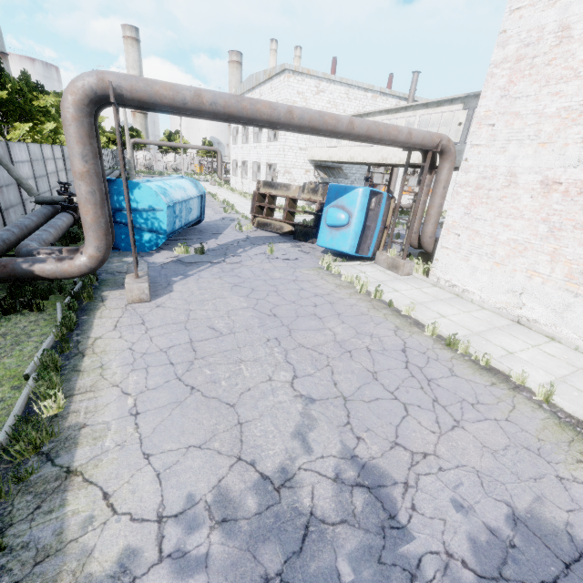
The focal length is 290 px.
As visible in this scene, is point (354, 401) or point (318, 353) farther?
point (318, 353)

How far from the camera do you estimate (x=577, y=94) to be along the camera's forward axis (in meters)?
7.38

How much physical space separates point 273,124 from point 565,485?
30.8 feet

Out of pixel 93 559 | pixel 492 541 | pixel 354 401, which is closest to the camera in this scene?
pixel 93 559

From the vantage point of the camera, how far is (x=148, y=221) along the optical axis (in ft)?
38.2

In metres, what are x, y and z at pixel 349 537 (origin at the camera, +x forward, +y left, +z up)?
(3.34, -0.66, -2.83)

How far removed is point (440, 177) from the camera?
11367mm

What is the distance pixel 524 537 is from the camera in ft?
11.5

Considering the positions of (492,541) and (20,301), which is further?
(20,301)

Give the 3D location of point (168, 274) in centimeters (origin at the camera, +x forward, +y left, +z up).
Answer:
(1018, 428, 59)

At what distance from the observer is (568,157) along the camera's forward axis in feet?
25.1

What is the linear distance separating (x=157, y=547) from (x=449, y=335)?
6.92 metres

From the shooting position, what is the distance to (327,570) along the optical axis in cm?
305

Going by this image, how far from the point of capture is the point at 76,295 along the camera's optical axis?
7.89m

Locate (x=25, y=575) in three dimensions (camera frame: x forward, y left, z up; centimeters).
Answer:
(282, 258, -275)

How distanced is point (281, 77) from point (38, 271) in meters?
25.9

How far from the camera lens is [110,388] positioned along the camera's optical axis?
5.12 metres

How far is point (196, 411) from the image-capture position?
4.82m

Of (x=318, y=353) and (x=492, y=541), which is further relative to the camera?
(x=318, y=353)

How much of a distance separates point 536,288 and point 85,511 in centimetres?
1124

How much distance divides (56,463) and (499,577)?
543 centimetres

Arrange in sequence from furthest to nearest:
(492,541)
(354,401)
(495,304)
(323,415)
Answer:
(495,304)
(354,401)
(323,415)
(492,541)

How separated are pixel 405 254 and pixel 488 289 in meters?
3.36
